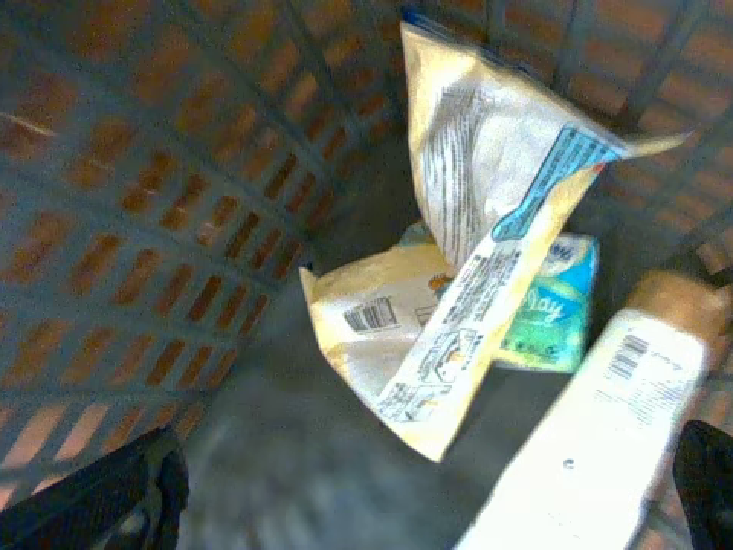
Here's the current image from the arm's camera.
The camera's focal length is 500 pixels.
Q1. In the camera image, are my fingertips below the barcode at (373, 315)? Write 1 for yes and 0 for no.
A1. 1

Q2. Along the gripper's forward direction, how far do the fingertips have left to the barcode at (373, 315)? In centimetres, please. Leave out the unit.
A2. 15.0

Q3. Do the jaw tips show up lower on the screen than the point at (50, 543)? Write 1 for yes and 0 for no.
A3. 0

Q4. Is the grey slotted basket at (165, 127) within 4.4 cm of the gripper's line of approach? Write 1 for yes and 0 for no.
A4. 0

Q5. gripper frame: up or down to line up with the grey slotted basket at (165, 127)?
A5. up

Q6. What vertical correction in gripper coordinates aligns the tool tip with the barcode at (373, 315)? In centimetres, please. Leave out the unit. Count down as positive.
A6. 5.8

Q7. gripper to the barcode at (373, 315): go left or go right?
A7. left

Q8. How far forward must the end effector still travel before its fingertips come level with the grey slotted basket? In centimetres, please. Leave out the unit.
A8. 10.8

